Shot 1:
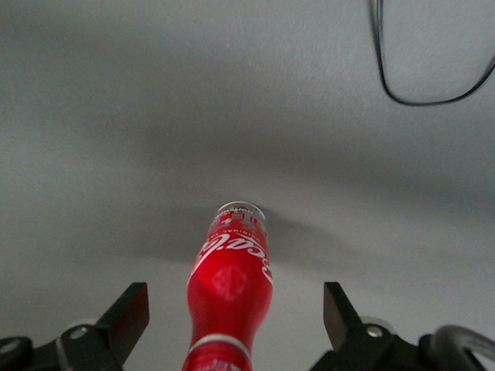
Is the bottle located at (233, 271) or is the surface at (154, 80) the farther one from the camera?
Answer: The surface at (154, 80).
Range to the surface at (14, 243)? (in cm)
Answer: 28.8 cm.
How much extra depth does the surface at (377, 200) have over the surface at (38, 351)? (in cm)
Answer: 18.1 cm.
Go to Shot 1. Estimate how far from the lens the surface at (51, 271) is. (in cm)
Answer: 29.5 cm.
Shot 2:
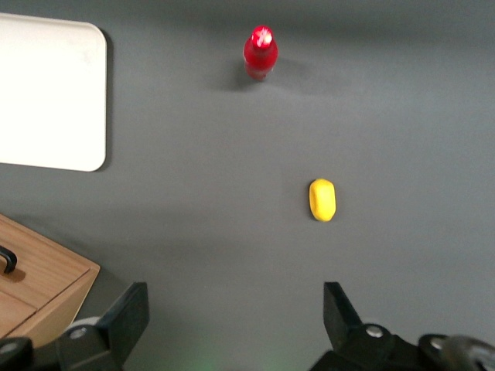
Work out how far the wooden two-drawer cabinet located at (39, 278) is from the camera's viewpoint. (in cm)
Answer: 50.6 cm.
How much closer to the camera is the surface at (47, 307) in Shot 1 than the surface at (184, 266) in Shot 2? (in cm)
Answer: 31.5 cm.
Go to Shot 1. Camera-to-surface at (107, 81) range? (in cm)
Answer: 25.6 cm.
